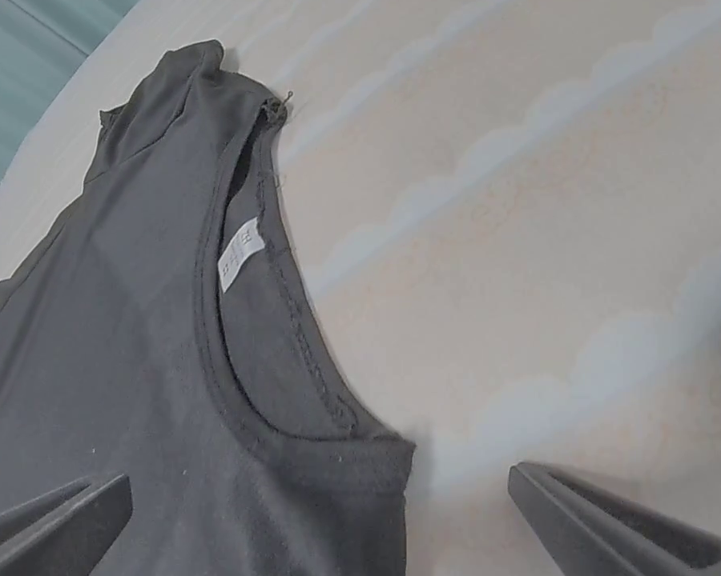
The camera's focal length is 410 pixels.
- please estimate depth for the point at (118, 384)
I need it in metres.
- Approx. 0.185 metres.
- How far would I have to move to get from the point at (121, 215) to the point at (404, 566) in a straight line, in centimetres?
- Approx. 27.7 centimetres.
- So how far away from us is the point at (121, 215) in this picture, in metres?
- Approx. 0.264 metres.
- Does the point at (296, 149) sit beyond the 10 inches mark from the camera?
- No.
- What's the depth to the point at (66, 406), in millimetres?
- Approx. 209 millimetres.
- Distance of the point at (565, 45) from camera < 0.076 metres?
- No.
